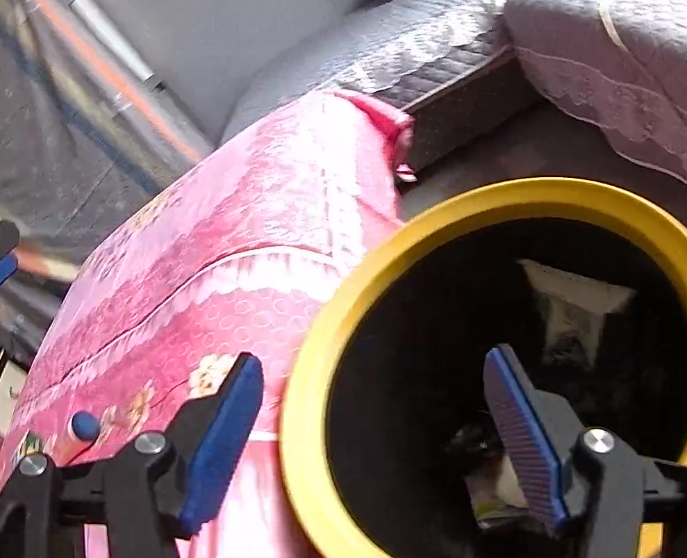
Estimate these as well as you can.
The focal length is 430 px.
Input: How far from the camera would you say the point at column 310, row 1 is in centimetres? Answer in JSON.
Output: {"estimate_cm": 168.6}
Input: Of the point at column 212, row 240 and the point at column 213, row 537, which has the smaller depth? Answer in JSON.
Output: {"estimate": "point at column 213, row 537"}
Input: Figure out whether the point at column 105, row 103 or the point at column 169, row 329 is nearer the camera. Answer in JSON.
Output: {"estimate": "point at column 169, row 329"}
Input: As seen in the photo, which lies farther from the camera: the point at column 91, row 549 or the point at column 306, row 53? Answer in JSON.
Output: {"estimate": "point at column 306, row 53"}
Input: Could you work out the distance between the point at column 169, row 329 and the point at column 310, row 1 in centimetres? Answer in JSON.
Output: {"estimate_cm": 186.6}
